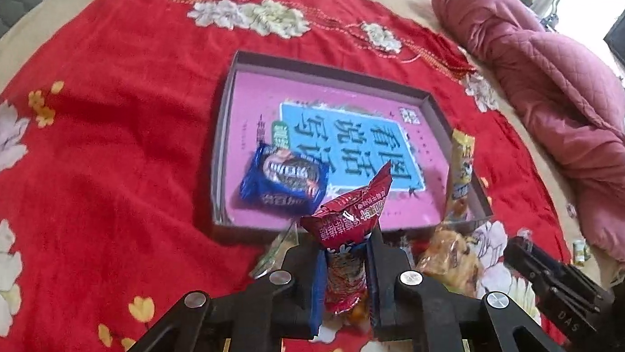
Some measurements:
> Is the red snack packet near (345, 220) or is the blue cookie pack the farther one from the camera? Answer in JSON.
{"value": "blue cookie pack"}
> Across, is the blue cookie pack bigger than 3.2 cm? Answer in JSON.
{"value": true}
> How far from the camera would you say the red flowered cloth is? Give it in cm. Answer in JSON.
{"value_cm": 18.1}
